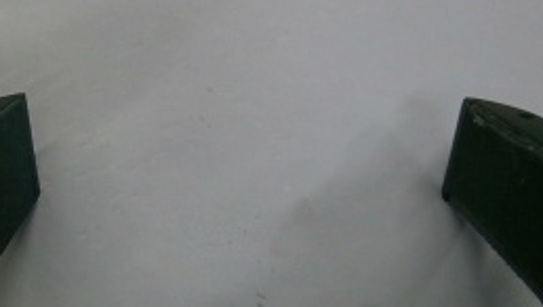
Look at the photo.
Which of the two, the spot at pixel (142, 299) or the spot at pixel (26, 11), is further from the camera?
the spot at pixel (26, 11)
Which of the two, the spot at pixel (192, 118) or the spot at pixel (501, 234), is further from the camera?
the spot at pixel (192, 118)
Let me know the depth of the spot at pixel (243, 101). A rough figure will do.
11 centimeters
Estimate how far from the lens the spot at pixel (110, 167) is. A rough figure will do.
10 centimeters
